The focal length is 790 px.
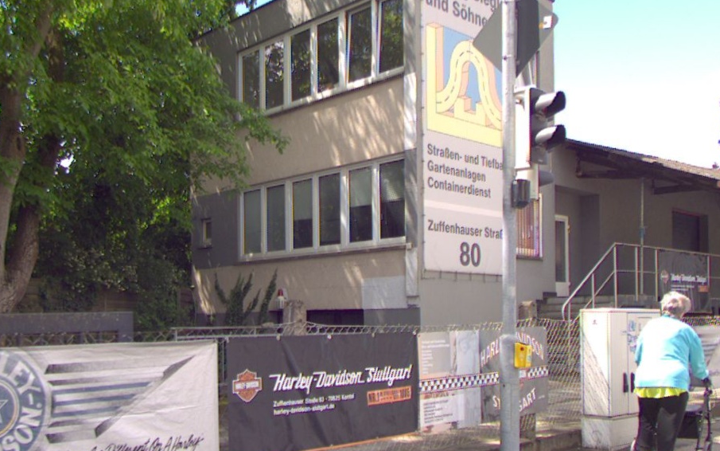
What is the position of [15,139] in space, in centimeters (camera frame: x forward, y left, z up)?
(1304, 590, 147)

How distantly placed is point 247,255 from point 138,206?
112 inches

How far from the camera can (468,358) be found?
22.7 feet

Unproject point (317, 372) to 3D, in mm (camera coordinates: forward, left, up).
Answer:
(5575, 302, -1000)

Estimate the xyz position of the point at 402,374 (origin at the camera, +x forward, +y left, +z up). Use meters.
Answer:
(6.27, -0.33, -1.13)

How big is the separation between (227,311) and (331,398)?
13722 millimetres

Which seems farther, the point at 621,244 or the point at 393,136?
the point at 621,244

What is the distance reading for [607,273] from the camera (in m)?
20.7

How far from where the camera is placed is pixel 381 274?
1591 cm

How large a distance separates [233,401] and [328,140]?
1251cm

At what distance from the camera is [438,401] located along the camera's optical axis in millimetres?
6584

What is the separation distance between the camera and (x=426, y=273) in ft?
50.3

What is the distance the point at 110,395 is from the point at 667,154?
657 inches

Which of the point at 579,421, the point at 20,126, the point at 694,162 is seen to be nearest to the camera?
the point at 579,421

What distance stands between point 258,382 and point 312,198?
12.4 m

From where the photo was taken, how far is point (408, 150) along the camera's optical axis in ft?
51.1

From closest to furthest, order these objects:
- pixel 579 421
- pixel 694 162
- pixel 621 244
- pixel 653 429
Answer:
pixel 653 429 < pixel 579 421 < pixel 694 162 < pixel 621 244

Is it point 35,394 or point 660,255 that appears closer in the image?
point 35,394

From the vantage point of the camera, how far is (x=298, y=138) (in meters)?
17.8

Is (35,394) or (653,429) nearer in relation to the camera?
(35,394)

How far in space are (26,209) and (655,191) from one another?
54.9 ft

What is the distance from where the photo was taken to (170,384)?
4.62m

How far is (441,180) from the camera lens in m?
15.9
